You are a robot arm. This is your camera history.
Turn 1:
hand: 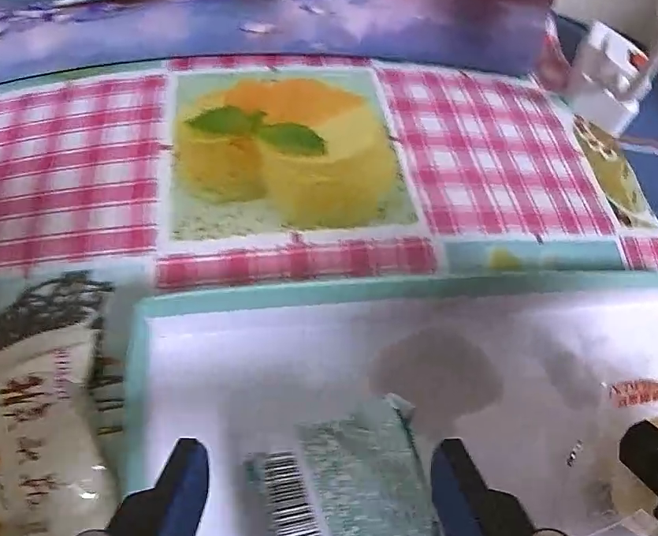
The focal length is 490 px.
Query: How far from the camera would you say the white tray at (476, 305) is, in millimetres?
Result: 200 millimetres
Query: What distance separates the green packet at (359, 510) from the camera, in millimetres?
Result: 136 millimetres
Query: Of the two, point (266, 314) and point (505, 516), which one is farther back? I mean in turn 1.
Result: point (266, 314)
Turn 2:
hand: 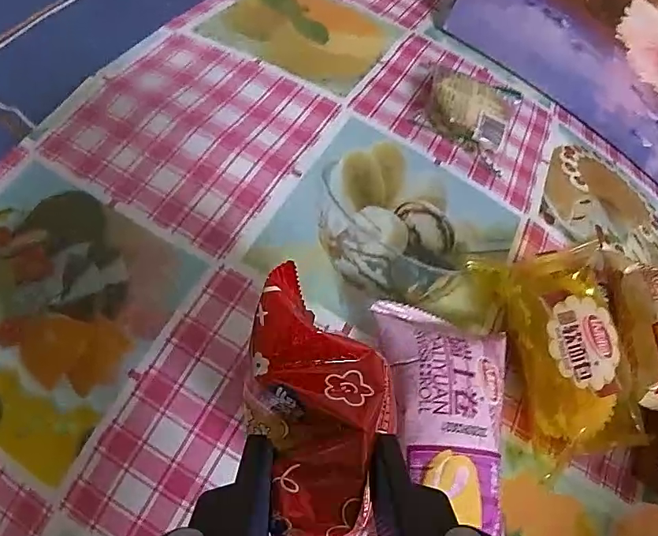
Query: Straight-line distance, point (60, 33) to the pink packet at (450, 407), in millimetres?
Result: 322 millimetres
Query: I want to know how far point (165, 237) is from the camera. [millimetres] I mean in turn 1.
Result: 205 millimetres
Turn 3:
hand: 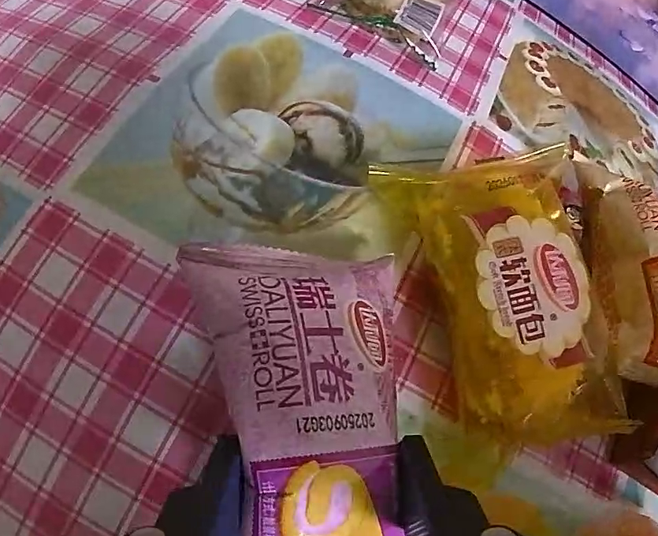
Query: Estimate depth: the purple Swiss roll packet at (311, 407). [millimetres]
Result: 106 millimetres
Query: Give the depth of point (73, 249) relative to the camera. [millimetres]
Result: 145 millimetres
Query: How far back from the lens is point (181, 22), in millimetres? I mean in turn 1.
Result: 246 millimetres
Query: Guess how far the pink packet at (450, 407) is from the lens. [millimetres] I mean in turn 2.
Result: 162 millimetres
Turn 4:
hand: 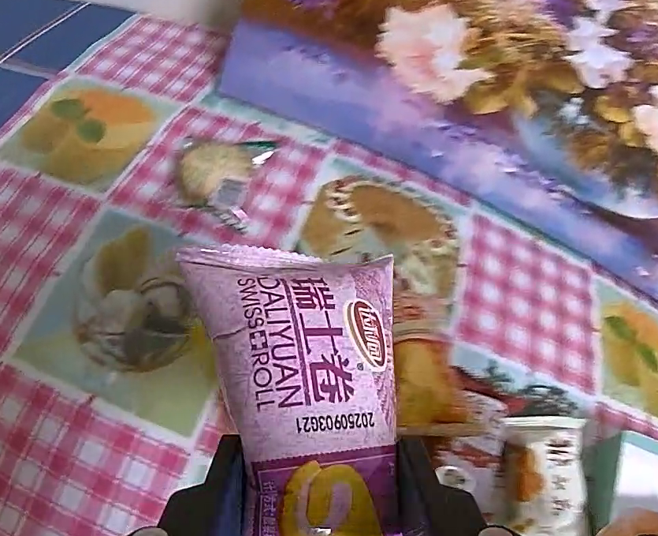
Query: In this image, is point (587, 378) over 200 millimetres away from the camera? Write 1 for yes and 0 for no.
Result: 1
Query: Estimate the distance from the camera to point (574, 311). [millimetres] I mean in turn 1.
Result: 216 millimetres
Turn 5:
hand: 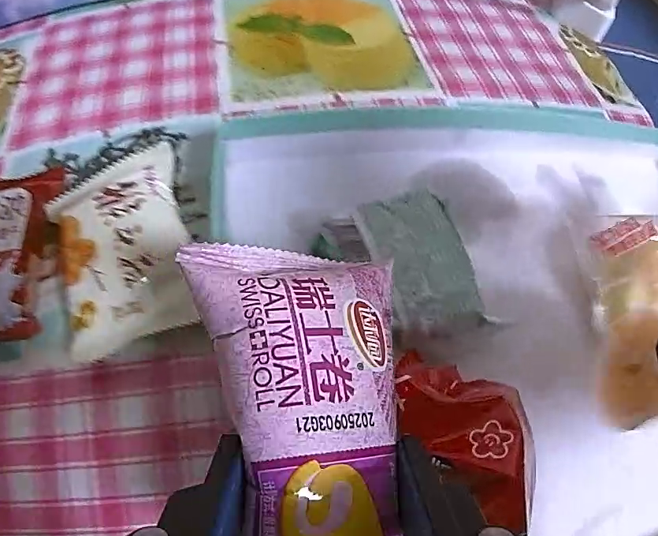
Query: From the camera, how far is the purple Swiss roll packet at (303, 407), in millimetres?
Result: 103 millimetres
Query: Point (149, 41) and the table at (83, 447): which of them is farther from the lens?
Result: point (149, 41)
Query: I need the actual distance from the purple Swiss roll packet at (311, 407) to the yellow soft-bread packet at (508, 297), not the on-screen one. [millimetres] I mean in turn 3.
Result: 64 millimetres
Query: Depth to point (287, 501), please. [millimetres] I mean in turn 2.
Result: 109 millimetres
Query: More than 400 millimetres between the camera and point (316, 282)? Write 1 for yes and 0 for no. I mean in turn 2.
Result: 0
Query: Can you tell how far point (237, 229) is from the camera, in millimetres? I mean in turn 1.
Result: 212 millimetres
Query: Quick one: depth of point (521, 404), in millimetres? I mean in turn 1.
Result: 190 millimetres
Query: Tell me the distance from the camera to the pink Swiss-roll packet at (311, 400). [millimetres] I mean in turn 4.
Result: 106 millimetres
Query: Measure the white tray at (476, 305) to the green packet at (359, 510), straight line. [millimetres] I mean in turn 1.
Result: 102 millimetres
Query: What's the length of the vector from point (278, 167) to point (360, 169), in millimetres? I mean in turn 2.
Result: 44 millimetres
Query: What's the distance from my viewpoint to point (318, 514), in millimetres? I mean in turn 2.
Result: 107 millimetres
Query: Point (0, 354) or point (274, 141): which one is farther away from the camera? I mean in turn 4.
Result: point (274, 141)
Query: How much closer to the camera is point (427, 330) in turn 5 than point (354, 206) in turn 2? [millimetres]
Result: 73 millimetres
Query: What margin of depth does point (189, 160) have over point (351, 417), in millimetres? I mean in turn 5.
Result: 121 millimetres
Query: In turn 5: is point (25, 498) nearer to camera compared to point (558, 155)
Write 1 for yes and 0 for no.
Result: 1
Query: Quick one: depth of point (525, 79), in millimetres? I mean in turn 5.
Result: 282 millimetres
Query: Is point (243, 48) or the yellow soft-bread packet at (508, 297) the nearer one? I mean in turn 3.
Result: the yellow soft-bread packet at (508, 297)
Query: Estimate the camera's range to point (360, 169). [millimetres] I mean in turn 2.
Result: 254 millimetres
